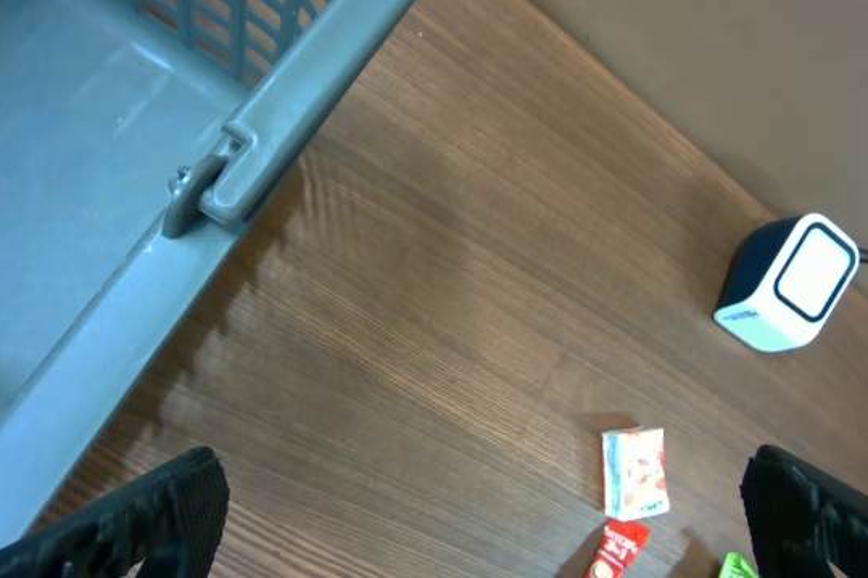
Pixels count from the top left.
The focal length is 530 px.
Seen from the camera, the red packet @ 624,540 lies at a depth of 17.6 inches.
The TCP must translate sideways to align with the red packet @ 624,540, by 4.6 inches right.
Relative to where the jaws point in the wrist view, the red packet @ 624,540 is 12.5 inches down.
